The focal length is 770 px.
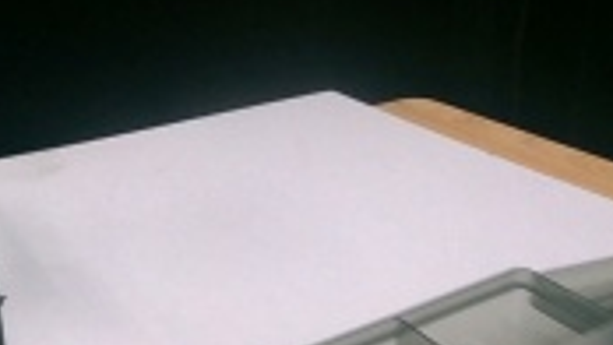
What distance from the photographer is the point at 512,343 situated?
0.300 metres

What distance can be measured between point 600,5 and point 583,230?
1.045 metres

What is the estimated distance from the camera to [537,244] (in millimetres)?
408

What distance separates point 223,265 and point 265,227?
0.048m

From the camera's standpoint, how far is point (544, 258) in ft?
1.291

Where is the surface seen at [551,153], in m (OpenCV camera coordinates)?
(0.186, -0.014, 0.583)

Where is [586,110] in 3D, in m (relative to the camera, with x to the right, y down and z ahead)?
(0.515, -0.111, 1.420)

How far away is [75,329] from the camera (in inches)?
13.22

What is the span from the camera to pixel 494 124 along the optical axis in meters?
0.657

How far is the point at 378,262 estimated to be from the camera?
0.393 meters

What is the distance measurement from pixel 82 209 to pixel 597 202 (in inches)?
12.08

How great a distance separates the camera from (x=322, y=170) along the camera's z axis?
0.511 m

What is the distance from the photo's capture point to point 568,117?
1.440 m

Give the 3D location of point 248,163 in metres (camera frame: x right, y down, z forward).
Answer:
(-0.039, -0.005, 0.524)

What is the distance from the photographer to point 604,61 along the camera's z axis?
1381 mm
